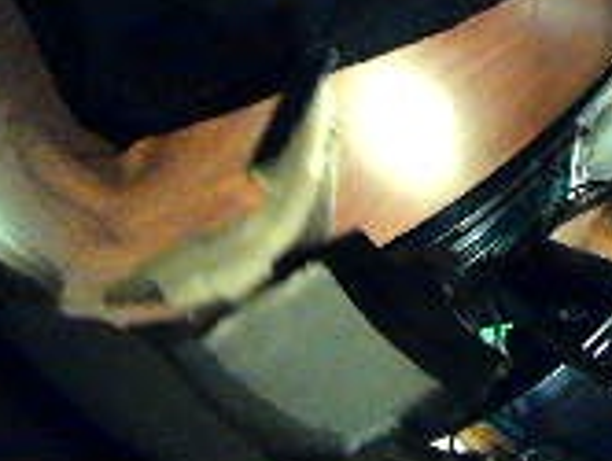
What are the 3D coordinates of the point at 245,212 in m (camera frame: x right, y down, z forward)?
(-0.020, -0.005, 0.107)

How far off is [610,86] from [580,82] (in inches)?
8.40

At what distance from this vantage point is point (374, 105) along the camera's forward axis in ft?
0.271

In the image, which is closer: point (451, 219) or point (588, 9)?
point (588, 9)

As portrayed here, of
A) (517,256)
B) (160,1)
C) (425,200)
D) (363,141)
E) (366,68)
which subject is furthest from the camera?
(517,256)

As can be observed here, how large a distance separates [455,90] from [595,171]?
0.339m

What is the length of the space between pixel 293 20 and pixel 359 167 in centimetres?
5.7

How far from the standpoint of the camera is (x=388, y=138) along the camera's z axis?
0.094 meters

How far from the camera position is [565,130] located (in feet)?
0.706

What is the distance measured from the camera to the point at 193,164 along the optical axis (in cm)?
8.9

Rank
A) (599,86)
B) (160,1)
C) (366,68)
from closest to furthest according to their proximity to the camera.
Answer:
(160,1)
(366,68)
(599,86)

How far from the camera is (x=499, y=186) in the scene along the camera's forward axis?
0.243m

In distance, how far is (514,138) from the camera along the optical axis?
0.114m

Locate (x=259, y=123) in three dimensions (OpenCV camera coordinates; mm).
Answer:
(-14, -29, 81)

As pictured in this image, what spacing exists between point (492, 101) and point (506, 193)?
0.642 feet

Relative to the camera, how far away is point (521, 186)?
25.1 centimetres

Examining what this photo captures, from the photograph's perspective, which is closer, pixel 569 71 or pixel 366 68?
pixel 366 68

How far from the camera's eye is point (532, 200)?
0.925 feet

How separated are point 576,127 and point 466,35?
0.274 m

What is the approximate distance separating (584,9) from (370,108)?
0.433 ft

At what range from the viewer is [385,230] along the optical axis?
0.132 metres

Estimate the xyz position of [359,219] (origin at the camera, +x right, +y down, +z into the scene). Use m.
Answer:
(0.021, -0.004, 0.122)

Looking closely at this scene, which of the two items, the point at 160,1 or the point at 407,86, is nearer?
the point at 160,1
